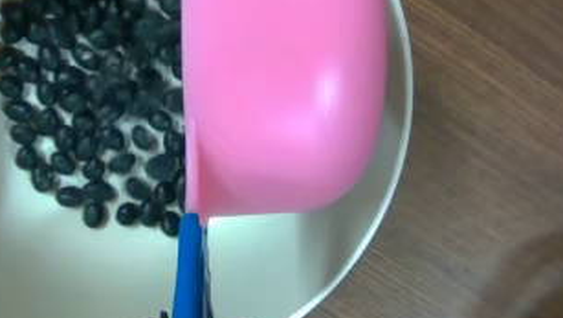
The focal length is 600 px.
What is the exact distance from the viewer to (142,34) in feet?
0.724

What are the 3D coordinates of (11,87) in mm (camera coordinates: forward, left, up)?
(215, 103, 27)

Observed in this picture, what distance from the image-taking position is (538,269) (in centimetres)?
30.5

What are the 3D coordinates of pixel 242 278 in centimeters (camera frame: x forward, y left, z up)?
(20.8, 1.4, -4.1)

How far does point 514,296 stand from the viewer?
30.6 cm

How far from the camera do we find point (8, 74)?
8.45 inches

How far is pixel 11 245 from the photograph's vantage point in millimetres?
207

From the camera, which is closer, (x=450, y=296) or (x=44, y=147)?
(x=44, y=147)

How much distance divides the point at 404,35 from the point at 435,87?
0.117 metres

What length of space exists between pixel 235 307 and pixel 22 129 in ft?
0.346

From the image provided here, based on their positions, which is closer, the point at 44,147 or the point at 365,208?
the point at 365,208

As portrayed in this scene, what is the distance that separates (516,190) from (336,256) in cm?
14.6

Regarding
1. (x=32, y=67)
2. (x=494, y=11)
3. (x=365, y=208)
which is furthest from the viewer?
(x=494, y=11)

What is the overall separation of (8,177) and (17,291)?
49mm

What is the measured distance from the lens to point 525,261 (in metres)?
0.304

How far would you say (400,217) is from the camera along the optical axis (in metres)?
0.291

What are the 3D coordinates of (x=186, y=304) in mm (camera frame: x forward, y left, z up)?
(84, 14, -20)

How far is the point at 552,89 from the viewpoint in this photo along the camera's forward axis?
291 mm

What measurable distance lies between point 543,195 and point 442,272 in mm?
59

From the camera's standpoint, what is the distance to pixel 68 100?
0.720 feet

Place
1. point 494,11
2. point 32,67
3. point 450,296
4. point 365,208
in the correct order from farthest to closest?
point 450,296
point 494,11
point 32,67
point 365,208

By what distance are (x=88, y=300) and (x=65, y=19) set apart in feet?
0.340
